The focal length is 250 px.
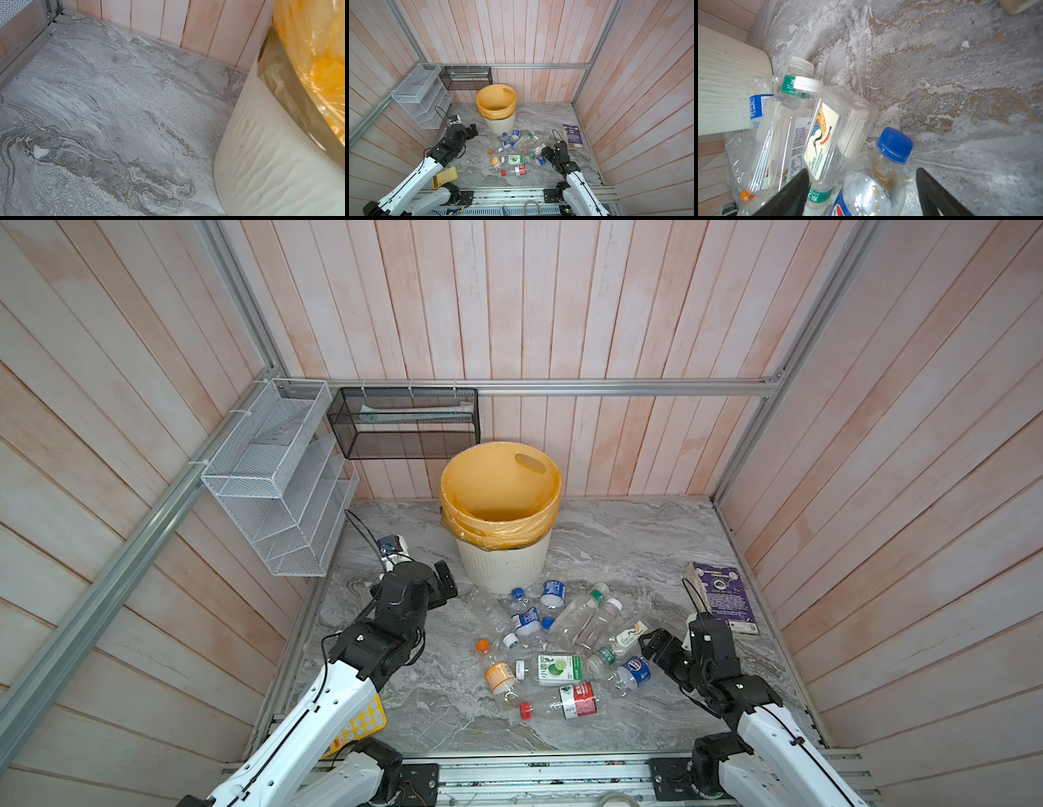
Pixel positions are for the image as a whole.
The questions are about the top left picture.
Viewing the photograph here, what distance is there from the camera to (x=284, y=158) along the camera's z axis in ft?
0.692

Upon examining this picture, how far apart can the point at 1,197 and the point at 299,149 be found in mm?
352

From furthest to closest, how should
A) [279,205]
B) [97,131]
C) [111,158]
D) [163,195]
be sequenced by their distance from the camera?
[97,131]
[111,158]
[163,195]
[279,205]

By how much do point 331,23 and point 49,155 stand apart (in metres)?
0.368

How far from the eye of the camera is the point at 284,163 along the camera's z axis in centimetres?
21.3

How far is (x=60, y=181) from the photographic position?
13.84 inches

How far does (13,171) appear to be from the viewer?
1.152 feet

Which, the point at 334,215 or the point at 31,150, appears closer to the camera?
the point at 334,215

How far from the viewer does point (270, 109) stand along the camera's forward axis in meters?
0.213

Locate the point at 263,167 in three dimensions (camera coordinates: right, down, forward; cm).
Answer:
(9.2, 5.7, 24.2)

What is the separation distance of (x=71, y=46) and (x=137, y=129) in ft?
0.706

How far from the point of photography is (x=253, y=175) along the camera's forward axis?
262 mm

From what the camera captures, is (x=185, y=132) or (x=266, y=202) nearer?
(x=266, y=202)

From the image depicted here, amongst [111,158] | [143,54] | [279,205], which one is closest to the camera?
[279,205]

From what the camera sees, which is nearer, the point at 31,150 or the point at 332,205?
the point at 332,205

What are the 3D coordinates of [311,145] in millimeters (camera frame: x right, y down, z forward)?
(106, 27, 179)

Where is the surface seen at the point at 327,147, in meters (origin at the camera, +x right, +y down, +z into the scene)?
(0.098, 0.023, 0.146)

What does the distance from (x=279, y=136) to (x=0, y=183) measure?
13.57 inches

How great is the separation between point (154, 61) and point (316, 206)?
392mm

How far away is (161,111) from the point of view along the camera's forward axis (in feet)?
1.471

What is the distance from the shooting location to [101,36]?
541 mm

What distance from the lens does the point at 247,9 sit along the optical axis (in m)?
0.503

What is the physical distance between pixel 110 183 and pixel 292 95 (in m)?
0.281
